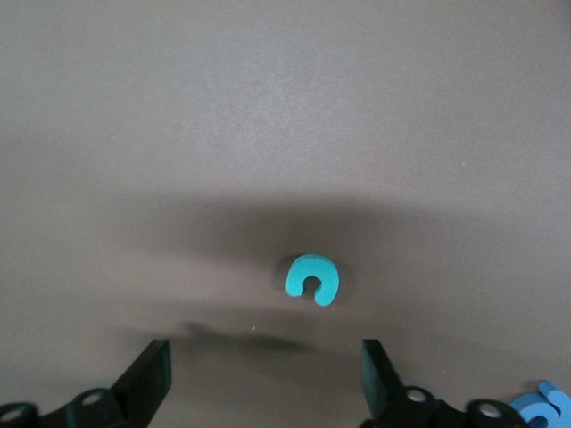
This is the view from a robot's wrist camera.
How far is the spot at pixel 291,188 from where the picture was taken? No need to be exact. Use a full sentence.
The spot at pixel 291,188 is at a depth of 16 cm.
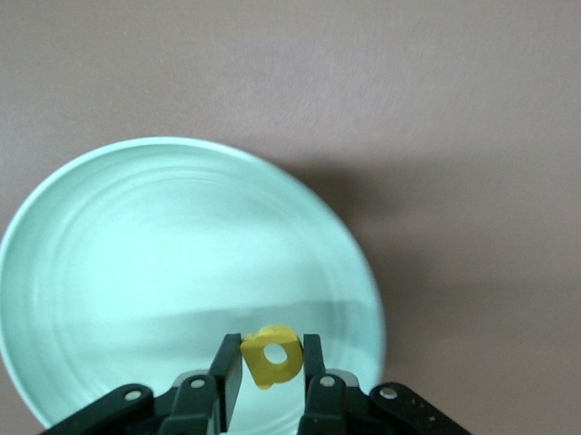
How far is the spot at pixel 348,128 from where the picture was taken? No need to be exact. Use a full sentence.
The spot at pixel 348,128 is at a depth of 17 cm.
